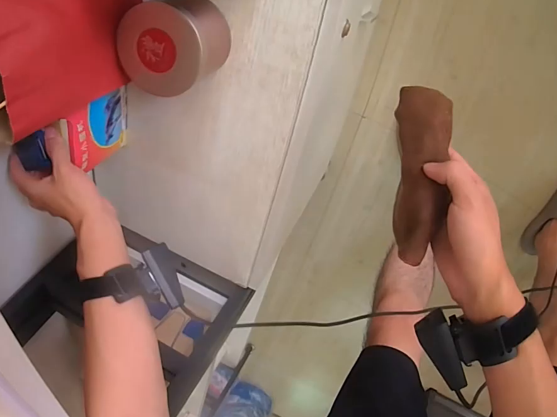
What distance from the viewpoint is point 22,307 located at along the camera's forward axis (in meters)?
0.475

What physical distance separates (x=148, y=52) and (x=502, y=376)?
1.387 feet

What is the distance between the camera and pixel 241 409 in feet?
5.109

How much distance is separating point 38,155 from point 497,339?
482 mm

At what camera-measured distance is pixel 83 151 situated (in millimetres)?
417

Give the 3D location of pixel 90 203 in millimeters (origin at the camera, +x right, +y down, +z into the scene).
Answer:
(-191, -8, 361)

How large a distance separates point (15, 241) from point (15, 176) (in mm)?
127

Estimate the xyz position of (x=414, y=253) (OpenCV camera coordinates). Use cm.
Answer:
(11.6, 3.6, 31.3)

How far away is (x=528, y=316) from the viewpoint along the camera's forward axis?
0.827 feet

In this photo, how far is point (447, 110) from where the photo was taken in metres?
0.302

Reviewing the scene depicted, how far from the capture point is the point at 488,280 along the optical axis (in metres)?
0.259

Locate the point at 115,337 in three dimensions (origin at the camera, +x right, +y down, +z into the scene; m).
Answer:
(-0.145, 0.116, 0.311)

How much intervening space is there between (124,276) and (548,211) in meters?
0.889

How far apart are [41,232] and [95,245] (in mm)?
203

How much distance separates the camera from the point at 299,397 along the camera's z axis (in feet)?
5.608

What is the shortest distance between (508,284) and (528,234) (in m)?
0.698

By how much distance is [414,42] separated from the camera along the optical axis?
0.712 metres

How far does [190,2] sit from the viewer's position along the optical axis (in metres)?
0.367
